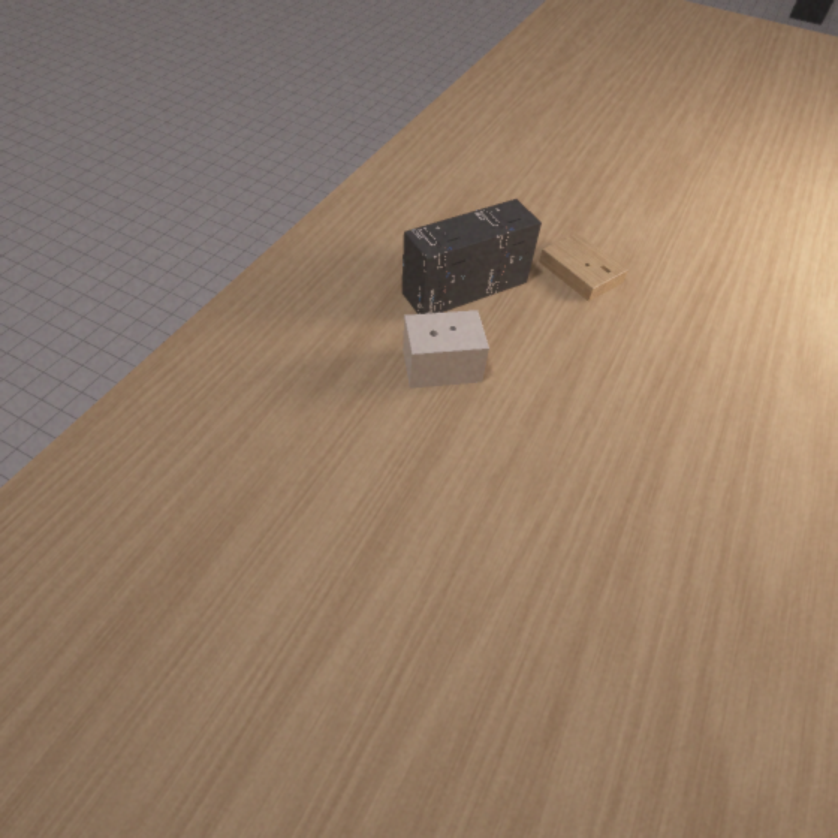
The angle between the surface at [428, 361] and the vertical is 0 deg.
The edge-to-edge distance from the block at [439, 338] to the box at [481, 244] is 0.035 m.
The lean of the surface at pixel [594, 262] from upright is 90 deg.
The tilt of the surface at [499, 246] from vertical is 0 deg.
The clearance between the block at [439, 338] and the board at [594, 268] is 0.130 m.
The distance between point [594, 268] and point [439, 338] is 0.202 m.
